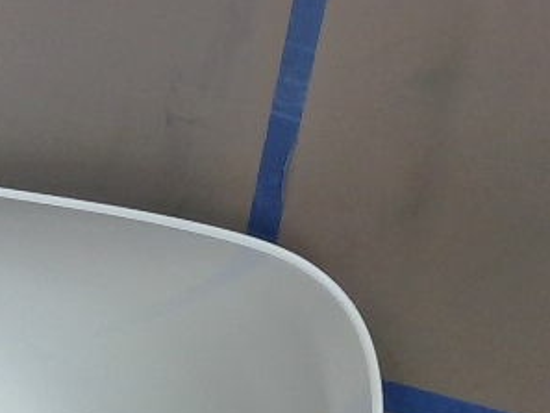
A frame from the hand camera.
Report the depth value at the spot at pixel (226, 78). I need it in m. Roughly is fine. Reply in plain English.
The depth of the spot at pixel (226, 78) is 0.27 metres.
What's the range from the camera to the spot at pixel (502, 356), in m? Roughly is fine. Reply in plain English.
The distance from the camera to the spot at pixel (502, 356) is 0.25 metres.
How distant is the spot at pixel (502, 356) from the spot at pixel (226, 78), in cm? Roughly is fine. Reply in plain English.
The distance from the spot at pixel (226, 78) to the spot at pixel (502, 356) is 12 centimetres.
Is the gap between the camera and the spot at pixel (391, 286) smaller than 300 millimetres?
Yes.
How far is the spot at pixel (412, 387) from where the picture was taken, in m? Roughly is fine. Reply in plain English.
Relative to the camera, the spot at pixel (412, 387) sits at a depth of 0.26 metres.
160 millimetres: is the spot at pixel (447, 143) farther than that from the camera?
Yes.
